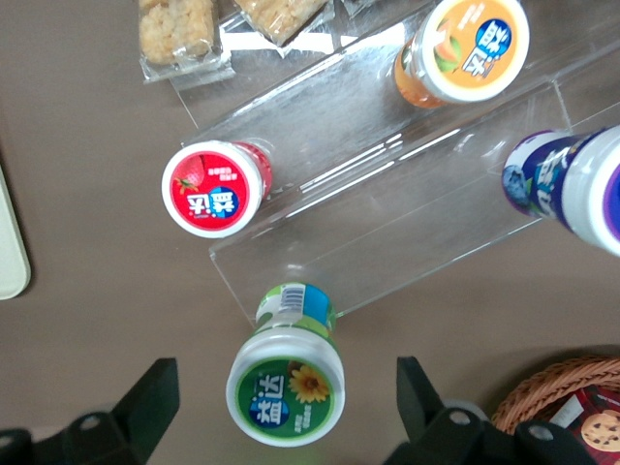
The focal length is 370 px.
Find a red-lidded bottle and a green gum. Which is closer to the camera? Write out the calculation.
Red-lidded bottle: pixel (211, 187), depth: about 20.8 cm
Green gum: pixel (287, 386), depth: about 16.6 cm
Compare the depths: 16.6 < 20.8
Answer: green gum
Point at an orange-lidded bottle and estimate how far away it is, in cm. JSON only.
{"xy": [470, 48], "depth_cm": 18.8}
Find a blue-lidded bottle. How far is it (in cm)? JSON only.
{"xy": [573, 189], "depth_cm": 15.4}
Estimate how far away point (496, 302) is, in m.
0.404
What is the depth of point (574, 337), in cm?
41.1
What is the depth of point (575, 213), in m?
0.154
